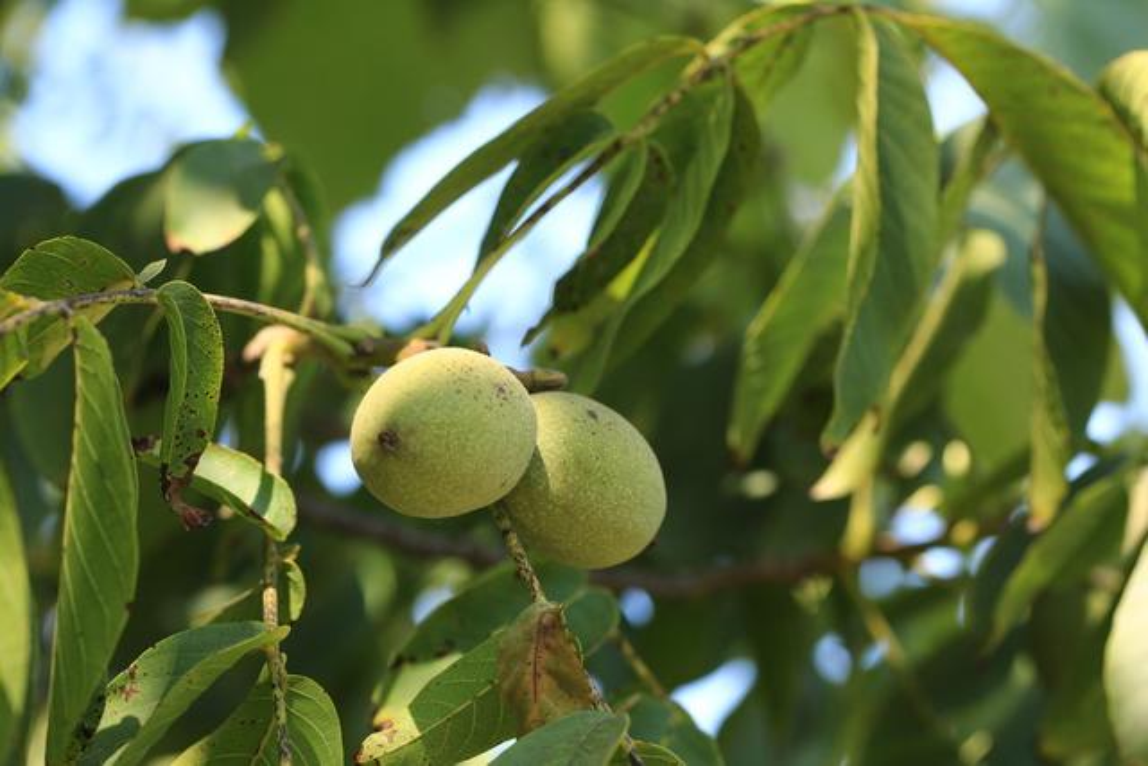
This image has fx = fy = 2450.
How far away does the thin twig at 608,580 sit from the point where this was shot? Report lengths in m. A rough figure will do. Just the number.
0.81
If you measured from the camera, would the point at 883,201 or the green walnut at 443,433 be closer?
green walnut at 443,433
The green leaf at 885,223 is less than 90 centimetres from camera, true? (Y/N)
Y
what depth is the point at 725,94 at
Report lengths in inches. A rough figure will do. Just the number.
26
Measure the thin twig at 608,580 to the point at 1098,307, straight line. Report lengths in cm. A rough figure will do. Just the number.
19
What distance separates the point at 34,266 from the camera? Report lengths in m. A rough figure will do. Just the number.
0.56
